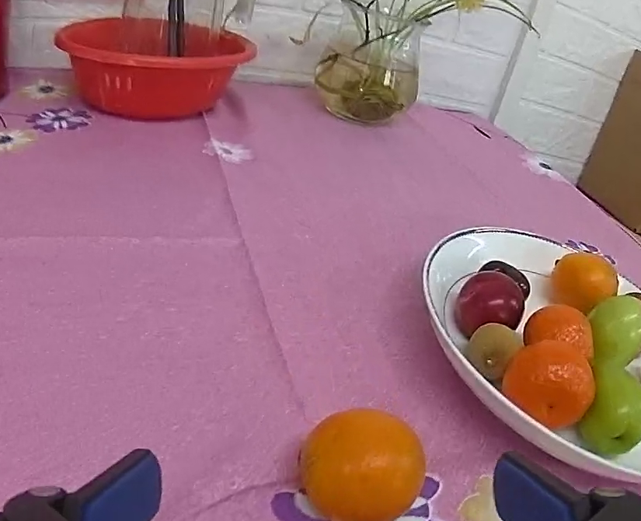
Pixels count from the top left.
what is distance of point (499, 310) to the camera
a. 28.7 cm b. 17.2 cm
a.
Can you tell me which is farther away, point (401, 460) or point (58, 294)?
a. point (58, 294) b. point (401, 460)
a.
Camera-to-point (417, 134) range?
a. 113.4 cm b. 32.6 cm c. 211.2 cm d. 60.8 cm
d.
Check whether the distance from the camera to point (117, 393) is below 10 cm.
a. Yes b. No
b.
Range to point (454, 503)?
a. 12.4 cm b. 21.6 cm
b.
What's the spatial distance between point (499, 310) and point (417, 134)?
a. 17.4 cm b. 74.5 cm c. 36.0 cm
c.
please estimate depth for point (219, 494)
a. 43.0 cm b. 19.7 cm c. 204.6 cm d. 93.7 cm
b.
